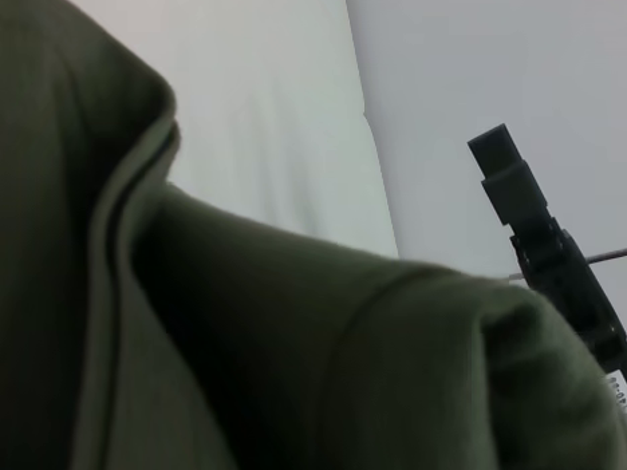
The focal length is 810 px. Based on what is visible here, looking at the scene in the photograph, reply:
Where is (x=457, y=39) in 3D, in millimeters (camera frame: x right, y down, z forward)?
(130, -177, 735)

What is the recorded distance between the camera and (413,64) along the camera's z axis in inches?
29.30

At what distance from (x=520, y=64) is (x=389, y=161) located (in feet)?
0.463

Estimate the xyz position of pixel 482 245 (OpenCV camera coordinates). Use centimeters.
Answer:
(14.5, 0.9, 69.4)

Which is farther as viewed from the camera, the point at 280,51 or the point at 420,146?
the point at 420,146

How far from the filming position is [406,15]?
29.72 inches

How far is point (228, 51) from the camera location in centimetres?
39.0

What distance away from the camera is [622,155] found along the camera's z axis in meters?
0.672

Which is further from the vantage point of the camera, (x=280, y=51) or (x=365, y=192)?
(x=365, y=192)

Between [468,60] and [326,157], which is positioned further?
[468,60]

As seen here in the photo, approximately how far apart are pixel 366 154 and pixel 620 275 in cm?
22.7

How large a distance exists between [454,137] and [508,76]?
2.74 inches

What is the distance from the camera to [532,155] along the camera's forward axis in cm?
69.5

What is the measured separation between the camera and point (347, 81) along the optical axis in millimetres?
675

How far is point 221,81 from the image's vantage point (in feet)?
1.211

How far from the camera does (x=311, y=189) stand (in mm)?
476

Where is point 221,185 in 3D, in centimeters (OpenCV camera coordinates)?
(-3.8, -2.1, 33.7)

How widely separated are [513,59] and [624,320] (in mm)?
243

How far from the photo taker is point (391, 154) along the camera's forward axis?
735 millimetres

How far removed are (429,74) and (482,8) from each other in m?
0.075

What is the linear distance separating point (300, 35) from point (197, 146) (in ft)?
0.823
